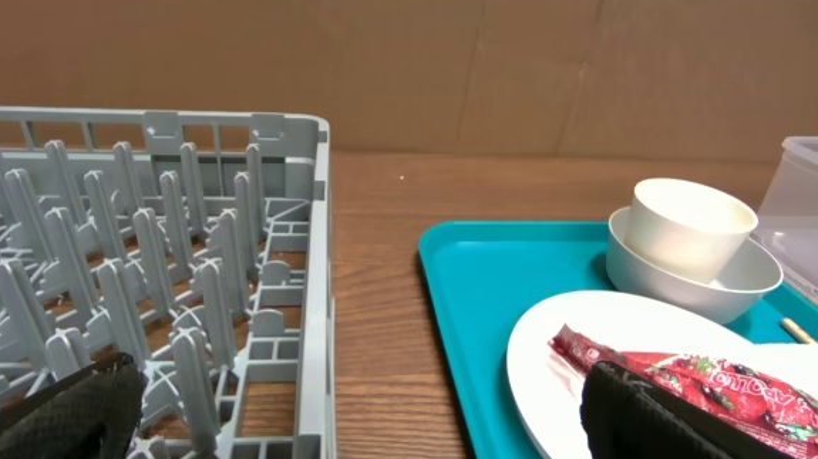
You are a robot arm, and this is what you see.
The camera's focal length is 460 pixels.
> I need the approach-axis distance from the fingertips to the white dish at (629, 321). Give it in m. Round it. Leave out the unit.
0.19
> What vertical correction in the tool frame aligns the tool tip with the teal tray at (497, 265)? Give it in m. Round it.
down: 0.15
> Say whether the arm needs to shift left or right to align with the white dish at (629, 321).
right
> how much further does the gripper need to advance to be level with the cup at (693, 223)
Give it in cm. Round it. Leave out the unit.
23
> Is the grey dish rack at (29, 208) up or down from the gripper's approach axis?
down
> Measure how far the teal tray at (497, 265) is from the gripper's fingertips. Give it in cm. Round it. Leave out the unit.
33
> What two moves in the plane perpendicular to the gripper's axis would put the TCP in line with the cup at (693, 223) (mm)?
right: 240 / down: 79
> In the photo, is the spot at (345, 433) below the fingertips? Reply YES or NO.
YES
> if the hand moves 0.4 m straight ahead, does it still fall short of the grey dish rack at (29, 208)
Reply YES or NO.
NO
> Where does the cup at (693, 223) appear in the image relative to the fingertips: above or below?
above
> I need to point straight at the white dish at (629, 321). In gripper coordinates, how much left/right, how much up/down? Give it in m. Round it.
right: 0.19 / down: 0.14
